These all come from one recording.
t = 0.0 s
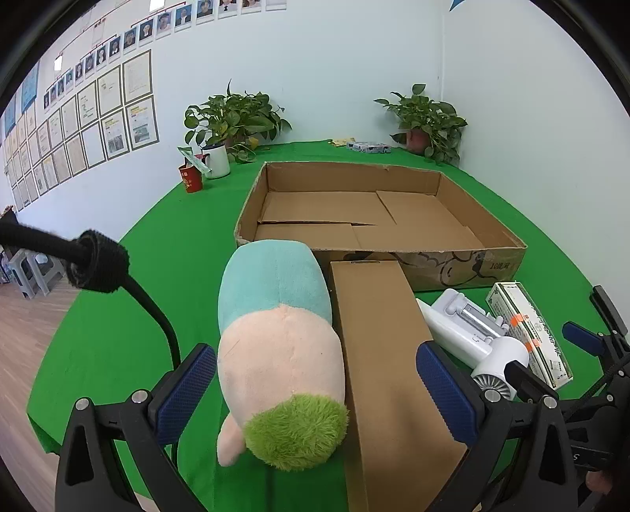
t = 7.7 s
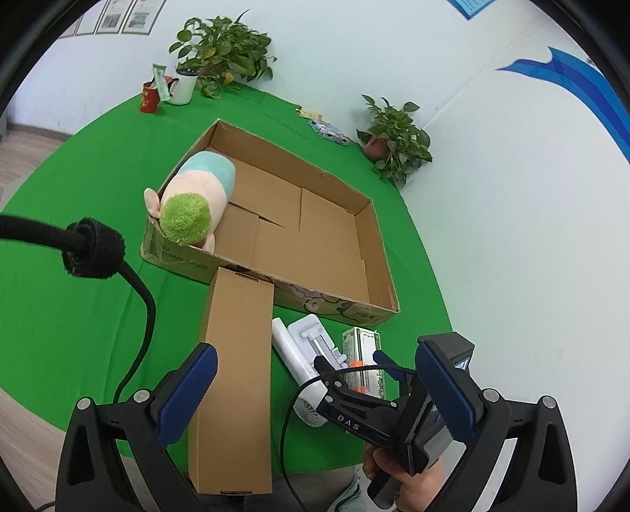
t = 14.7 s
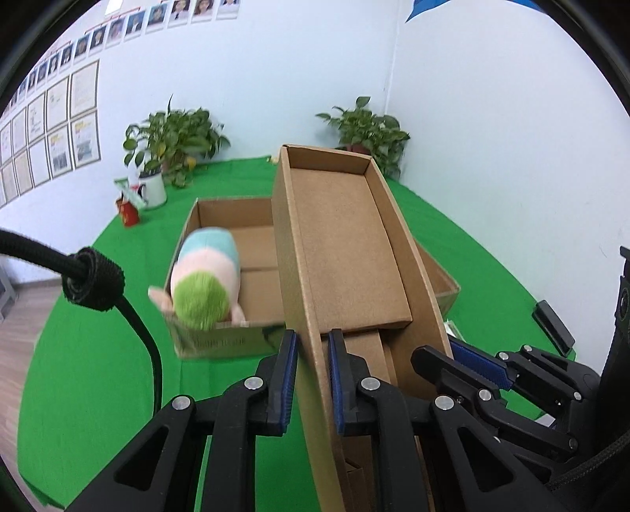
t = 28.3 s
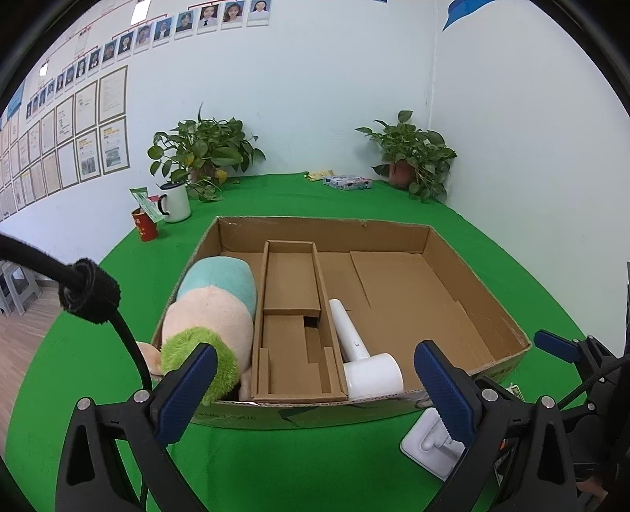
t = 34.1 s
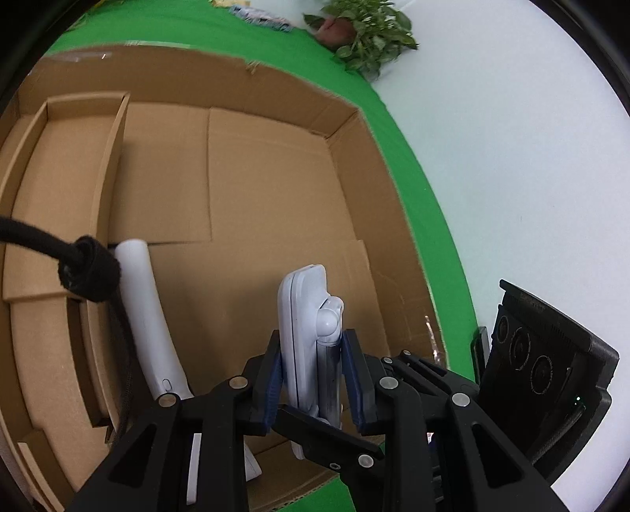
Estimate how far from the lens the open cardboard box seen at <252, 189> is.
23.2 cm
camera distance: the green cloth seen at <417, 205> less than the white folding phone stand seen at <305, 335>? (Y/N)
N
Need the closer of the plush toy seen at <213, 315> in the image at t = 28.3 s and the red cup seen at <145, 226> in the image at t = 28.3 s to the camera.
the plush toy
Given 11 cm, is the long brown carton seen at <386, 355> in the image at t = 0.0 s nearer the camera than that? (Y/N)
N
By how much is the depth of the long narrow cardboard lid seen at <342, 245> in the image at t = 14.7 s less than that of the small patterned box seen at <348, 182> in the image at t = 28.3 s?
77.7 cm
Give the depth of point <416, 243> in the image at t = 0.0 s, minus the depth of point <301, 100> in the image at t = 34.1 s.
16.3 cm
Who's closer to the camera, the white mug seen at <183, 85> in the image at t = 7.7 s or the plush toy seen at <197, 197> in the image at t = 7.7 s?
the plush toy
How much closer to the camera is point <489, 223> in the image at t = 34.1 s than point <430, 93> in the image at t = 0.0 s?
50.1 cm
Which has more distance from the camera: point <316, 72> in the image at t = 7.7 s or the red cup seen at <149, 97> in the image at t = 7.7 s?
point <316, 72> in the image at t = 7.7 s
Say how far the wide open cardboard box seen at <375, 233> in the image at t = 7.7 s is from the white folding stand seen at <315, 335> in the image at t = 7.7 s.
31.3 cm
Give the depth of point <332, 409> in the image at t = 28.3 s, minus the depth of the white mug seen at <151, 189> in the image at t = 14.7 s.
-42.8 cm
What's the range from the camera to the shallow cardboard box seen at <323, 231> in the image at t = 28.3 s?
48.7 cm
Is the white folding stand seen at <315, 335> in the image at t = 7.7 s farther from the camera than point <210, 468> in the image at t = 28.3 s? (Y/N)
Y
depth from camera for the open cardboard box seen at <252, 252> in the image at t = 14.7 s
49.0 cm
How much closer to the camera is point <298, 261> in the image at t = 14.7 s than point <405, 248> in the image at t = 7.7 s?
65.6 cm
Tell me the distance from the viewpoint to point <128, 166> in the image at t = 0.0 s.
114.5 cm
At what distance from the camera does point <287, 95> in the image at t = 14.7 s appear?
101.1 cm
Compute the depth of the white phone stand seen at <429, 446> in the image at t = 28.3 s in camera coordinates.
18.2 cm
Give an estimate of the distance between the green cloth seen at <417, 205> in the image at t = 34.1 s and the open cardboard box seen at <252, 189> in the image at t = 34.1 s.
40.3 cm
